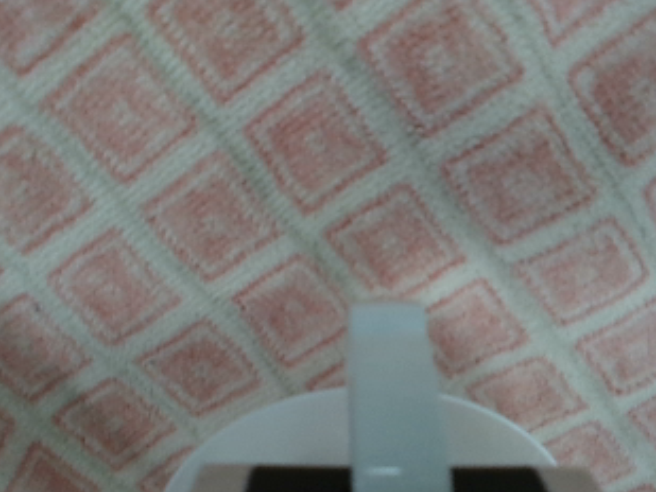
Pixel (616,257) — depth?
10.9cm
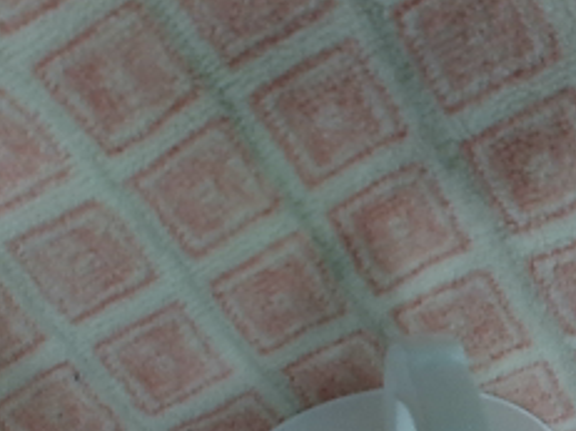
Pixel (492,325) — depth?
12.8cm
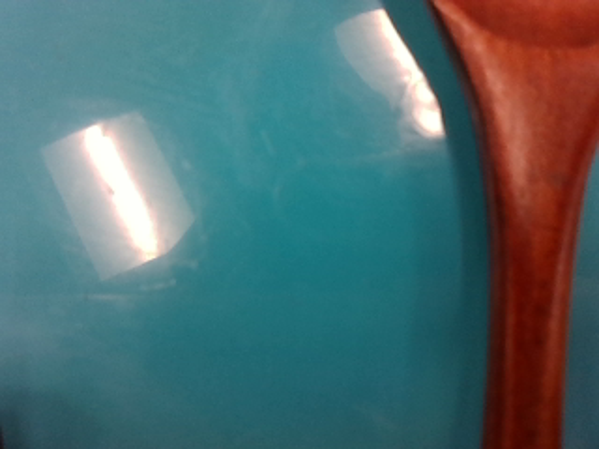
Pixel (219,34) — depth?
7.1cm
